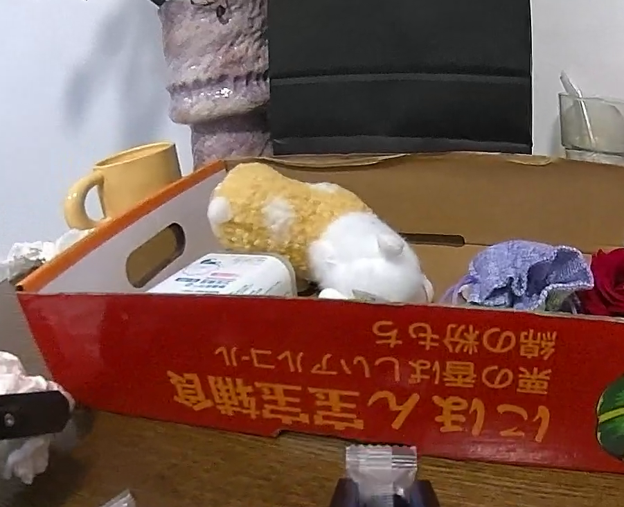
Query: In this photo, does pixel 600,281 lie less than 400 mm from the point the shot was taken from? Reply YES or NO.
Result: YES
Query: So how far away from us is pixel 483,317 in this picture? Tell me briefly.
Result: Looking through the camera, pixel 483,317 is about 149 mm away.
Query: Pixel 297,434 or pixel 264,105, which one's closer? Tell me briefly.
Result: Of the two, pixel 264,105 and pixel 297,434, the one nearest the camera is pixel 297,434.
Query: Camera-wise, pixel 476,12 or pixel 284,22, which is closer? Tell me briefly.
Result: The nearer to the camera, of pixel 476,12 and pixel 284,22, is pixel 476,12.
